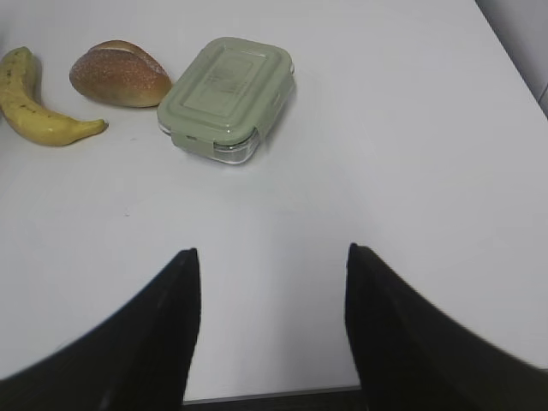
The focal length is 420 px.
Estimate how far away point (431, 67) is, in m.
0.501
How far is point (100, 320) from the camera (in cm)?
34.9
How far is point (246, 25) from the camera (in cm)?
57.6
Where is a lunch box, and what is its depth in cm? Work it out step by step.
Location: (227, 98)
Edges: (188, 67), (272, 128)
Apparent size = sqrt((272 - 188)**2 + (128 - 67)**2) = 104 px
Actual size ~ 11.0 cm
Depth = focal length * actual size / apparent size = 420 * 11.0 / 104 = 44.4 cm
